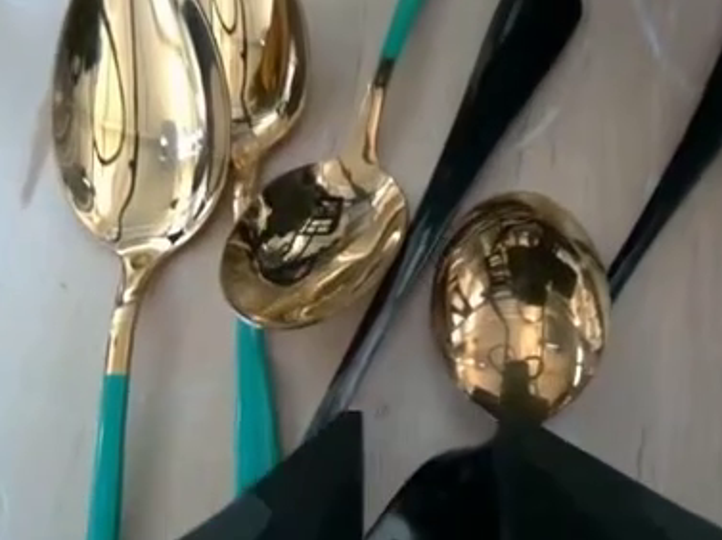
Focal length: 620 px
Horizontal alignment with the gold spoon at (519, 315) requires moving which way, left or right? For the gold spoon at (519, 315), it's right.
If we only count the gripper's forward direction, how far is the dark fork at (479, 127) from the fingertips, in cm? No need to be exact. Roughly 5 centimetres ahead of the tips.
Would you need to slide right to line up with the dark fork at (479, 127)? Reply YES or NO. YES.
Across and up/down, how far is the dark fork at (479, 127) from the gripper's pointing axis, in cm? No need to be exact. Move 1 centimetre to the right and 5 centimetres up.
